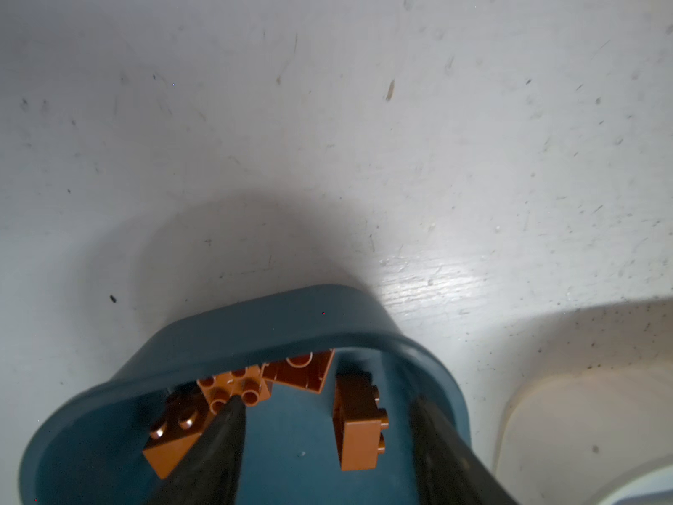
If the small brown lego located at 360,419 slid steadily leftward across the picture while the brown block located at 178,428 stayed put, would their side-to-side gap shrink at first? Format: JSON Answer: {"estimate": "yes"}
If this image were projected onto a thin screen and watched from behind the screen, would the brown block located at 178,428 appear to the right or left of the small brown lego located at 360,419? Format: JSON Answer: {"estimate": "right"}
